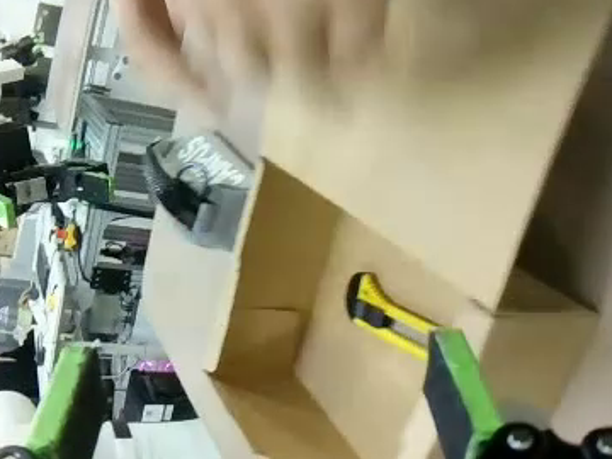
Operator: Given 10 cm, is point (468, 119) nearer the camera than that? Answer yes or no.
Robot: No.
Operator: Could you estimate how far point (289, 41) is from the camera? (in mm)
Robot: 205
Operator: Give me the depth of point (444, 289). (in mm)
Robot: 381
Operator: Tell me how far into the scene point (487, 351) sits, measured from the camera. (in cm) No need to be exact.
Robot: 25
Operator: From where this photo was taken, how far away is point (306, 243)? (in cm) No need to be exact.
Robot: 48
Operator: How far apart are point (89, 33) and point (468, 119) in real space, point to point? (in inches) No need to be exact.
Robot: 77
